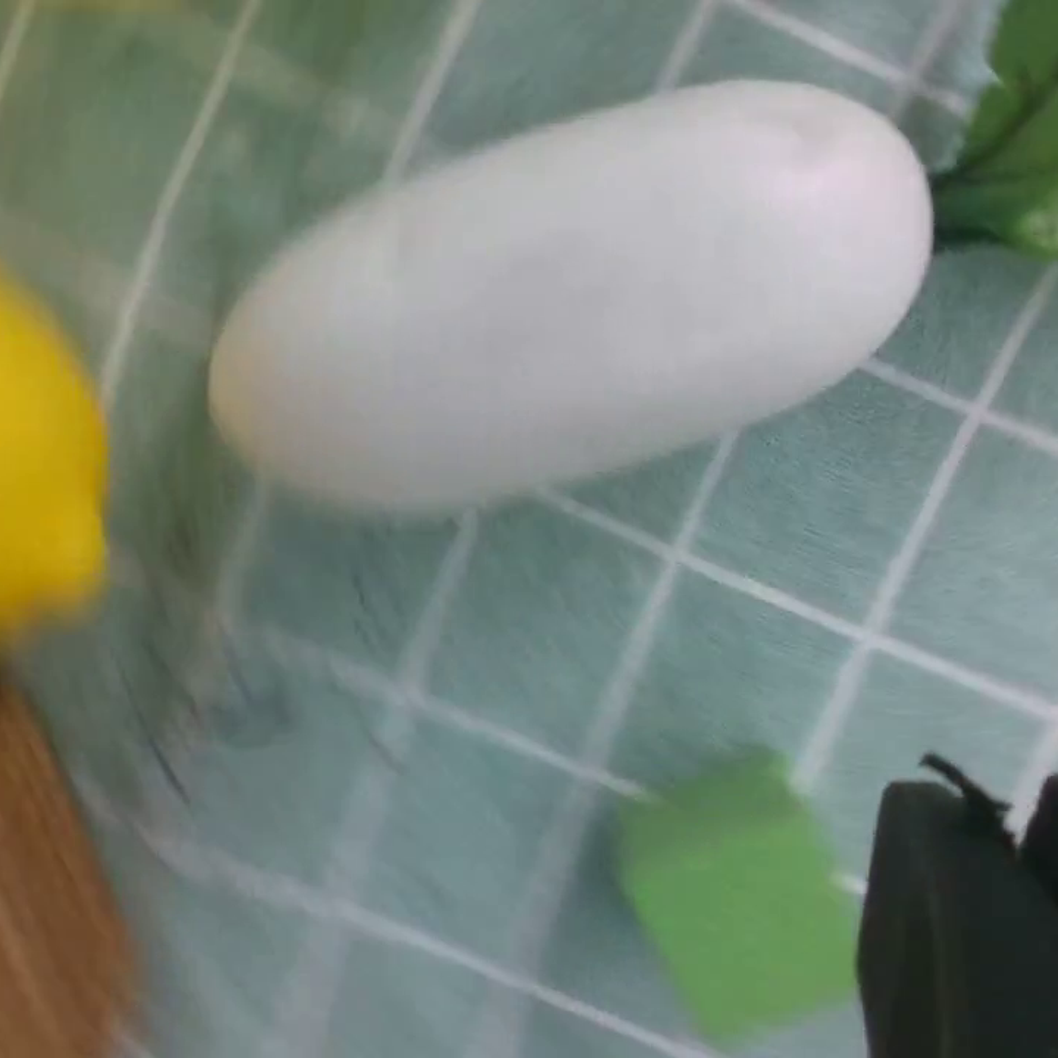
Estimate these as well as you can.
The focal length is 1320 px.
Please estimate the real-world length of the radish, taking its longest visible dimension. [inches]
5.1 inches
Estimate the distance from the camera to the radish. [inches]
8.4 inches
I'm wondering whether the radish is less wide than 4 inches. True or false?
true
